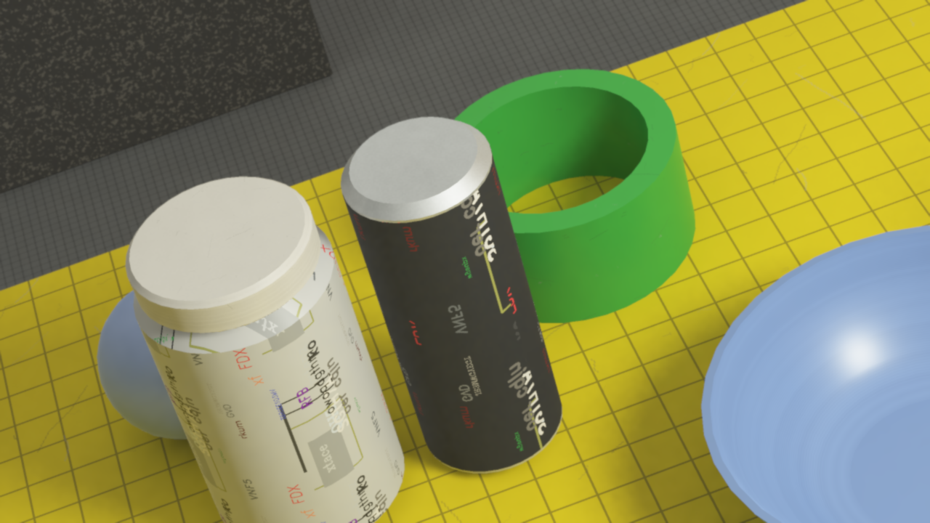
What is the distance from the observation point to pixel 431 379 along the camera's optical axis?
886 mm

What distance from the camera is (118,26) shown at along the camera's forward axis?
2208 mm

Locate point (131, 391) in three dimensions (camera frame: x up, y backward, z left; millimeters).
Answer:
(-49, -932, 125)

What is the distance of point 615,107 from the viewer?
39.24 inches

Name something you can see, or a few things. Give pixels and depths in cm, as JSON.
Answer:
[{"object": "can", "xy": [453, 293], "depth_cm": 85.5}]

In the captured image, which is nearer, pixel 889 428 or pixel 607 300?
pixel 889 428

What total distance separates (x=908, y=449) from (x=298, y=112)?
1.448m

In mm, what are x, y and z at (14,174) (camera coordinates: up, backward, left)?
(79, -2273, 412)

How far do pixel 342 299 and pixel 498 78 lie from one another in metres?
1.401

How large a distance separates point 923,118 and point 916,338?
0.466 ft

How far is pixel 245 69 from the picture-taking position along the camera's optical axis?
7.456ft

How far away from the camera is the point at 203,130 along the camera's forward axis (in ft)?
7.510

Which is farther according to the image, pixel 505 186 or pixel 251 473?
pixel 505 186

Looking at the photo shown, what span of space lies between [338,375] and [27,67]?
4.607ft

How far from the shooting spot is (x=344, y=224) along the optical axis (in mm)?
1044

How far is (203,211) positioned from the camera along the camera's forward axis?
0.860 meters

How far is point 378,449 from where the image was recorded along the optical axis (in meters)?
0.896

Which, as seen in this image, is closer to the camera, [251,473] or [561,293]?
[251,473]
